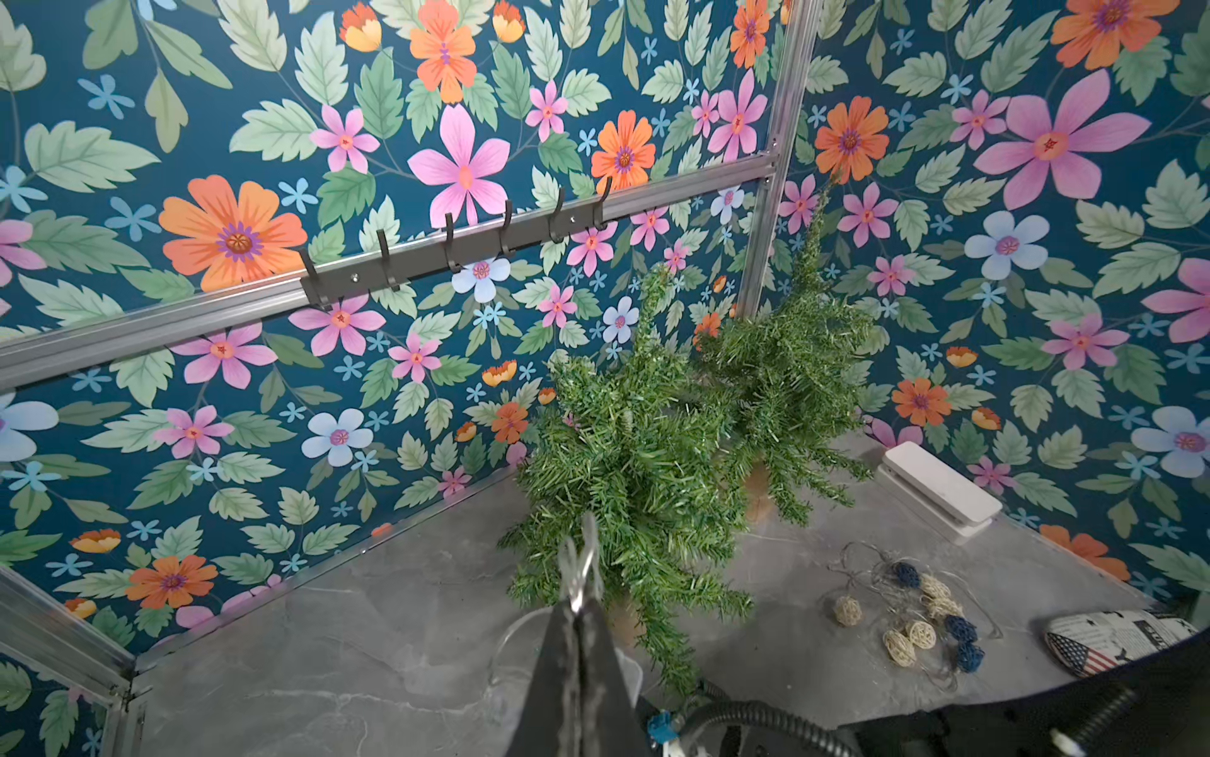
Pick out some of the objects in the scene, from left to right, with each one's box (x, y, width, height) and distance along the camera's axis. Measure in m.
- small green artificial tree: [501, 266, 250, 429]; 0.368 m
- small green artificial tree: [700, 185, 172, 340]; 0.502 m
- white plastic box: [875, 442, 127, 102]; 0.632 m

